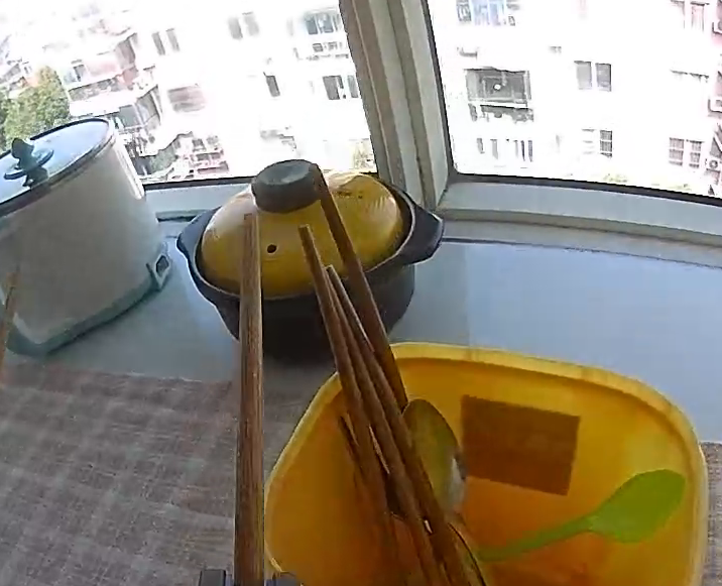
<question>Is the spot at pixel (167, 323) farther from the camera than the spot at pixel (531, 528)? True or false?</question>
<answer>True.</answer>
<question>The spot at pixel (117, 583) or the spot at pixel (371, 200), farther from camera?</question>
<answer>The spot at pixel (371, 200) sits farther back.</answer>
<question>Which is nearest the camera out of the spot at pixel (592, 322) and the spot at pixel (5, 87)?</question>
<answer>Going with the spot at pixel (592, 322).</answer>
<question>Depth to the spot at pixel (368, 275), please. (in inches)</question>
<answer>15.6 inches from the camera.</answer>
